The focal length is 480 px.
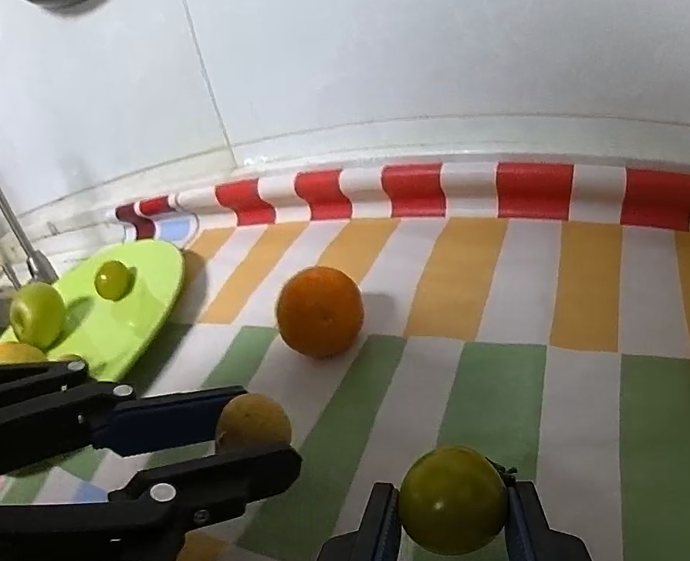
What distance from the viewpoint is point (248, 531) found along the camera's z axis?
0.160 meters

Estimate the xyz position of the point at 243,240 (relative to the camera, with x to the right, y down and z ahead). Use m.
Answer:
(-0.077, -0.031, 0.357)

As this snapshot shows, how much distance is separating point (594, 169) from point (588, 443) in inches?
6.36

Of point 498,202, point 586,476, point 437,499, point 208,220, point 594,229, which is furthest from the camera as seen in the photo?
point 208,220

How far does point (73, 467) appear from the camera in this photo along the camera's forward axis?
21.7 centimetres

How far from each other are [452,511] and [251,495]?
64 millimetres

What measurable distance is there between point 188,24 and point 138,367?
0.243 metres

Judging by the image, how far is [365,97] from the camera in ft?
0.984

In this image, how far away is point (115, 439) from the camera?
0.453 ft

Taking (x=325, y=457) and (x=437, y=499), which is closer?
(x=437, y=499)

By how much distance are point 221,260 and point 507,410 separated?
0.239 m

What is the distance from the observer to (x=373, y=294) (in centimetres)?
25.6

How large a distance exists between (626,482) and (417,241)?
188 mm

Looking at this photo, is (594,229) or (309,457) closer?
(309,457)

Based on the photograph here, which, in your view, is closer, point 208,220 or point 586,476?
point 586,476

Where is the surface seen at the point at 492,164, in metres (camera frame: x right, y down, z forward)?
(0.083, -0.070, 0.265)

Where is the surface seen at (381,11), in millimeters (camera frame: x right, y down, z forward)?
(13, -165, 259)

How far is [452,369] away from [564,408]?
0.051 m

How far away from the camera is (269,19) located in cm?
28.7

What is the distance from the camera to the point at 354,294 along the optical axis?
0.213m

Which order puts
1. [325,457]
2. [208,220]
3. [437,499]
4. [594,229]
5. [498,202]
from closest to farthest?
[437,499] → [325,457] → [594,229] → [498,202] → [208,220]

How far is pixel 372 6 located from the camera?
259 mm

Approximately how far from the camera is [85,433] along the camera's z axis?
134 millimetres
